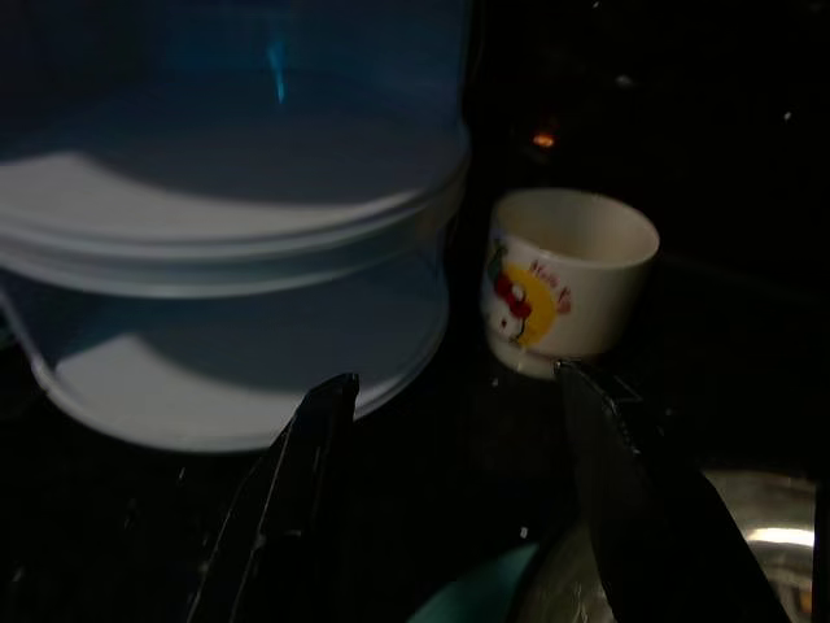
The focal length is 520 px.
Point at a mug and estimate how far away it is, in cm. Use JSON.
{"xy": [601, 240], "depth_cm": 35.2}
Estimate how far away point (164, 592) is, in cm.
22.5
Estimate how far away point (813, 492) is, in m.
0.226
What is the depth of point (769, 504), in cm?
22.6
